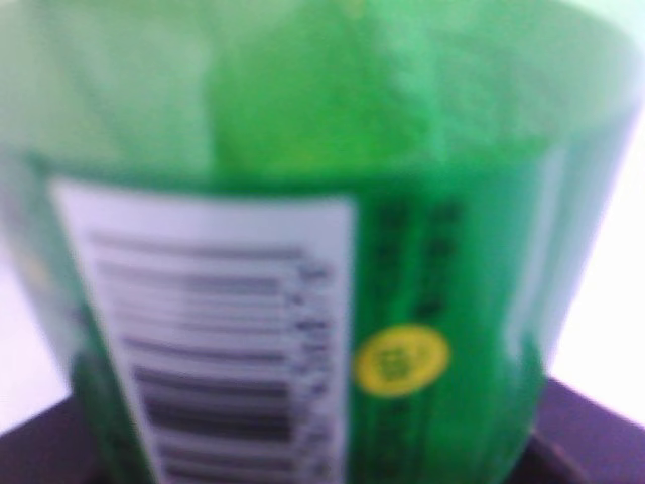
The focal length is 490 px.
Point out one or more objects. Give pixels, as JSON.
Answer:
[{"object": "sprite", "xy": [333, 262]}]

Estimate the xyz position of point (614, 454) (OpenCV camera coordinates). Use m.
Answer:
(0.034, 0.027, 0.059)

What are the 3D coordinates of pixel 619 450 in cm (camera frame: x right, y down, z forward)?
(3.5, 2.7, 6.0)

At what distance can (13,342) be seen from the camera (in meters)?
0.170

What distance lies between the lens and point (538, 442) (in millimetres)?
62

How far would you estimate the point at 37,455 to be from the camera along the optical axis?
6.1 cm

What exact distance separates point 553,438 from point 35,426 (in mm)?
69

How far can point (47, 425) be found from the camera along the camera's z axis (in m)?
0.068

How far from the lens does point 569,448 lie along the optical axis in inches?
2.39

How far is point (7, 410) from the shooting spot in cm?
16.0

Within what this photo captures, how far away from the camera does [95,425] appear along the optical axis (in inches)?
2.70

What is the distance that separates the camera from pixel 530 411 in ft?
0.231
